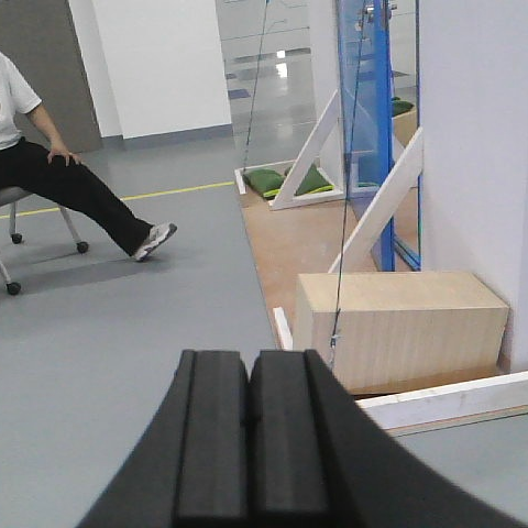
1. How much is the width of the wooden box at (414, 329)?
About 0.30 meters, judging by the image.
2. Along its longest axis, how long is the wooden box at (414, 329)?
Roughly 0.51 meters at its longest.
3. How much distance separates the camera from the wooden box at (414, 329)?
Roughly 1.32 meters.
